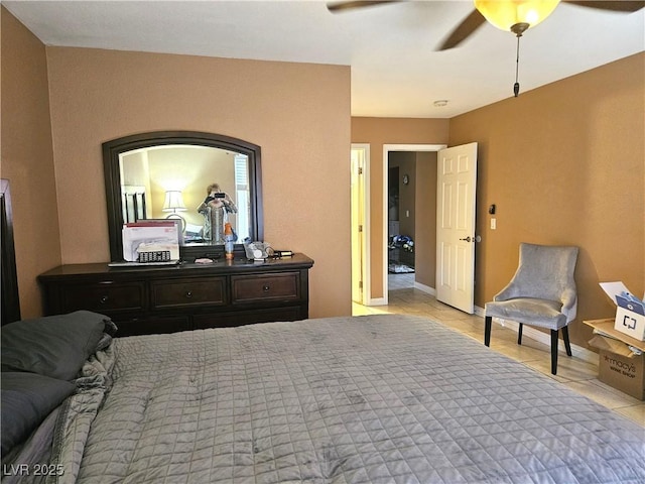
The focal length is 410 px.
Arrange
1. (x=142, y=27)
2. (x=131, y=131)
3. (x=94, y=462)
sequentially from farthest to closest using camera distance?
(x=131, y=131), (x=142, y=27), (x=94, y=462)

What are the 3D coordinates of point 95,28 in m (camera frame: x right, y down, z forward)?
(-1.39, -1.30, 2.50)

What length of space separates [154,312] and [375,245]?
3285 millimetres

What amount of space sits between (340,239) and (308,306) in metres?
0.61

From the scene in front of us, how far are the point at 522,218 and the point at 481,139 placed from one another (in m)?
1.13

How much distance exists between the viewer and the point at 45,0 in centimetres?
214

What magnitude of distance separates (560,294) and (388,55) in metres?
2.46

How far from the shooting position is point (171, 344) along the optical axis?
186 centimetres

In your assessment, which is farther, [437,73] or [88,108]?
[437,73]

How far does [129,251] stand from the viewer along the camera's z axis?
9.15 feet

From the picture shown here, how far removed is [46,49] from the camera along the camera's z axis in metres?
2.75

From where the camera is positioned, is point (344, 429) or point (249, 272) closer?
point (344, 429)

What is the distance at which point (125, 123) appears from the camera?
2.91 meters

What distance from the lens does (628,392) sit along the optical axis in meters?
2.85

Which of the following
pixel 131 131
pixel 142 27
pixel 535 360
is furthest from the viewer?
pixel 535 360

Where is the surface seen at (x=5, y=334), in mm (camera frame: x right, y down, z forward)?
(-1150, 335, 1482)

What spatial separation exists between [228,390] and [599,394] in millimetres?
2786

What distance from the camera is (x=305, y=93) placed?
321 centimetres

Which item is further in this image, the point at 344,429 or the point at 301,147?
the point at 301,147

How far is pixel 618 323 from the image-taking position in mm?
2906

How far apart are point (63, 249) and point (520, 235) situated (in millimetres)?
4075

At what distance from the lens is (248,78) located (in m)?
3.10

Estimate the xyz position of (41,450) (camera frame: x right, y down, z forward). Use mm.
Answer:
(-711, 527, 1035)
